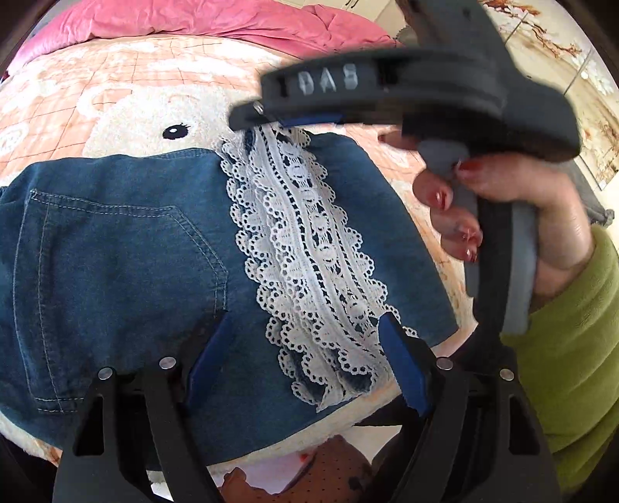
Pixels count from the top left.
Estimate how far the surface at (140, 155) lies from the surface at (136, 261) in the physical scene.
10.2 cm
What's the distance to the surface at (228, 252) from the camera position?
12.5 cm
Report the depth value at the surface at (140, 155).
13.8 cm
i need the depth for the surface at (248, 455)
8.8 cm
How far does the surface at (278, 207) lie from the point of view of this shot?
14.4 cm
The surface at (136, 261) — depth?
9.4 cm
Where along the depth axis is the surface at (111, 178), counting from the camera?
10.1 cm
How far is the surface at (361, 406) from me, looking through this camera?
13.9 cm
